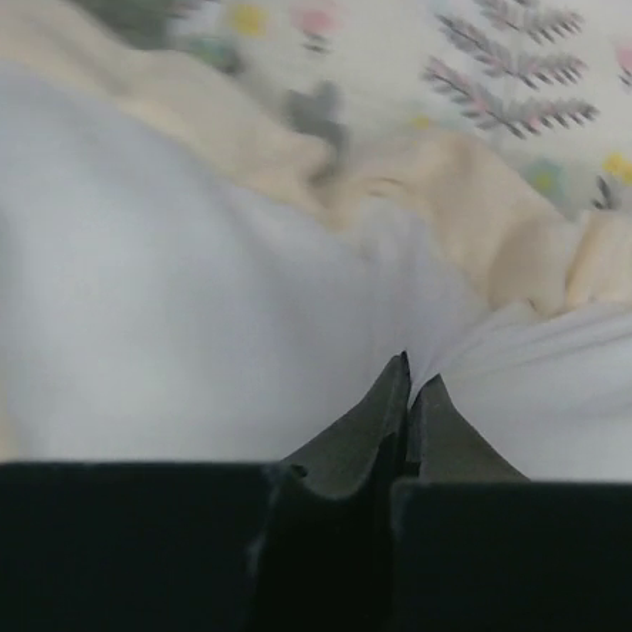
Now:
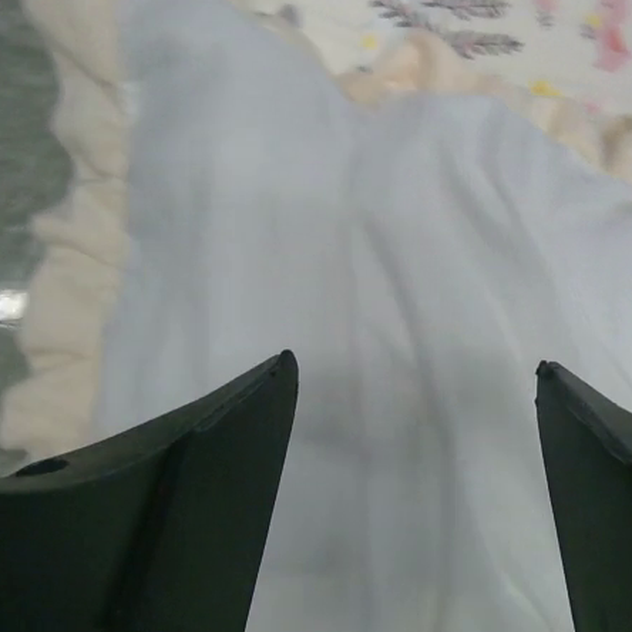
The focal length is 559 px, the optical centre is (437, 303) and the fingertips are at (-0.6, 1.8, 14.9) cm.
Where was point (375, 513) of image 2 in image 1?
out of view
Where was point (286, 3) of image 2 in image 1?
[324, 80]
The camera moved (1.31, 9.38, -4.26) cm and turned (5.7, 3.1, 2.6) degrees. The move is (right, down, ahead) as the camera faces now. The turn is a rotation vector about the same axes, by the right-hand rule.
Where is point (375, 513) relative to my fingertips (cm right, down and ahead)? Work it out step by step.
Same point in image 1: out of view, so can't triangulate
Depth by eye ~ 22.5 cm
Right of the camera = (x - centre x) * depth / focal length = (375 - 437) * 22.5 / 559 = -2.5 cm
Down from the camera = (y - centre y) * depth / focal length = (513 - 303) * 22.5 / 559 = 8.5 cm
Offset = (right, down, depth) - fingertips = (-2.5, 8.5, 22.5) - (-0.6, 1.8, 14.9) = (-1.9, 6.7, 7.6) cm
Is that point where the fingertips would close? no
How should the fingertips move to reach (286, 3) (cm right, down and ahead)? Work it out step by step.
Same point in image 1: (324, 80)
Lens distortion: small
With the camera's turn undone = (324, 80) rotated by (-5.7, -3.1, -2.6) degrees = (288, 146)
Shift in y = 146 - 3 = 143 px
Pixels from centre = 146 - 303 = -157 px
Depth = (focal length * move down - pixels from centre * move ahead) / shift = (559 * 9.38 - (-157) * (-4.26)) / 143 = (5243.42 - 668.82) / 143 = 4574.6 / 143 = 32.0 cm
Right of the camera ~ -8.7 cm
Down from the camera ~ -17.4 cm
Offset = (right, down, depth) - fingertips = (-8.7, -17.4, 32.0) - (-0.6, 1.8, 14.9) = (-8.1, -19.2, 17.1) cm
Is that point where the fingertips would close? no
